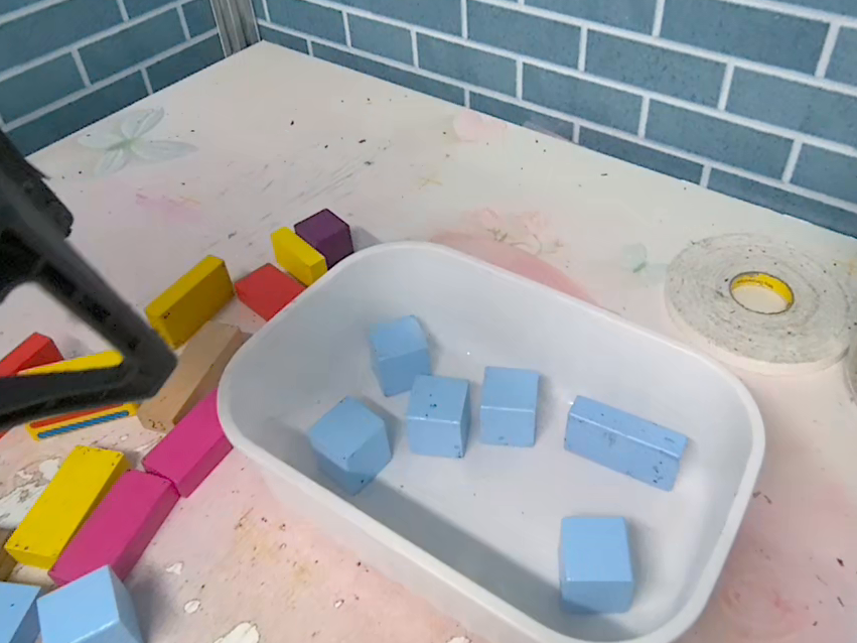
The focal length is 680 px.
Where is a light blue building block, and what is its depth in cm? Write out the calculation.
Location: (609, 434)
Edges: (567, 421), (679, 465)
Span in the image = √((679 − 567)² + (465 − 421)²) = 120 px
True span ≈ 6.1 cm
Distance from the camera = focal length × true span ÷ span in the image = 680 × 6.1 ÷ 120 = 34.6 cm
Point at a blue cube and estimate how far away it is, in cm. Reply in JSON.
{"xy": [595, 548], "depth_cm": 31.3}
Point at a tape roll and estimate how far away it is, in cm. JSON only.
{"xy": [756, 300], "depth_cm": 46.7}
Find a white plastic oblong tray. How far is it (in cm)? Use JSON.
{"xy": [454, 523], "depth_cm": 35.8}
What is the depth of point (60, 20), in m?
0.660
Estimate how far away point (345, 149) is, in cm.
63.3
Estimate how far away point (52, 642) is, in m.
0.290
